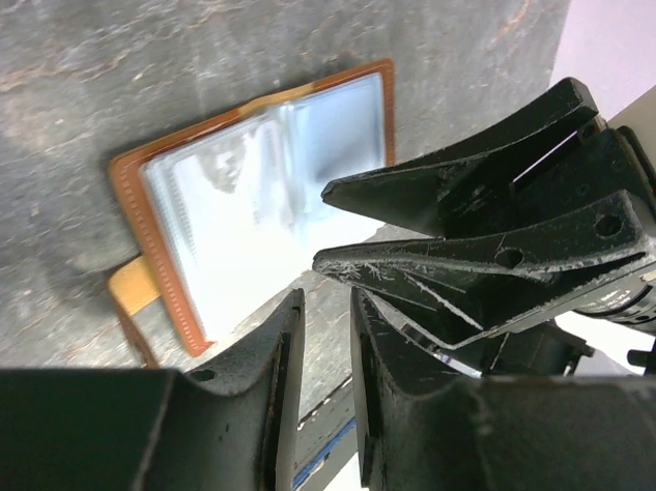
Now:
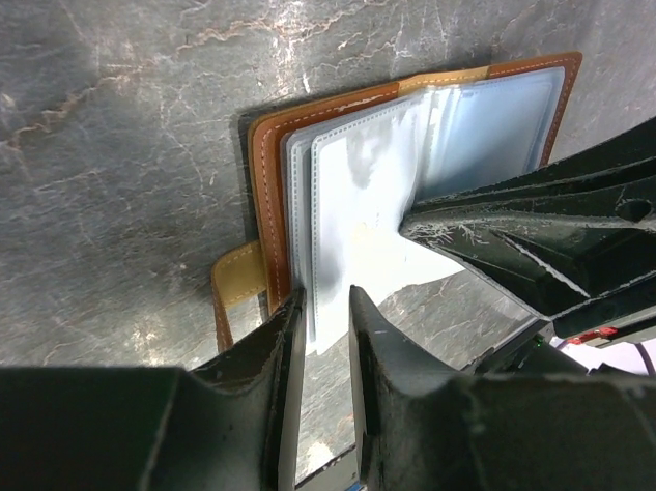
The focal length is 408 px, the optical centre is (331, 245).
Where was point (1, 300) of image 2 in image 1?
out of view
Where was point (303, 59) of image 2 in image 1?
[99, 94]
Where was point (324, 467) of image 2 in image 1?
hidden
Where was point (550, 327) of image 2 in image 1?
hidden
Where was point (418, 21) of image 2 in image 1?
[212, 45]
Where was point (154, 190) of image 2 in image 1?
out of view
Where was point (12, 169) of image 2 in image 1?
out of view
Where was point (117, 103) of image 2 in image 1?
out of view
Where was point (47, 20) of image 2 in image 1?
out of view
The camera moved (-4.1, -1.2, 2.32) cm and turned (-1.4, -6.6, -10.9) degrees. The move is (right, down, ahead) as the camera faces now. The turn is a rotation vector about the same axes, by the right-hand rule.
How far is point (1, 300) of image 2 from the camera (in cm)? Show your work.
Same point in image 1: out of view, so can't triangulate
Estimated depth ≈ 9.2 cm
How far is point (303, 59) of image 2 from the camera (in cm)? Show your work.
Same point in image 1: (99, 94)
Lens distortion: small
Corrected for the turn = (99, 94) rotated by (1.4, 6.6, 10.9) degrees = (187, 56)
Shift in x = 187 − 303 = -116 px
Pixels from centre = 187 − 331 = -144 px
Depth = (focal length × move right − pixels from centre × move ahead) ÷ shift = (408 × (-4.1) − (-144) × 2.32) ÷ (-116) = (-1672.8 − (-334.08)) ÷ (-116) = -1338.72 ÷ (-116) = 11.5 cm
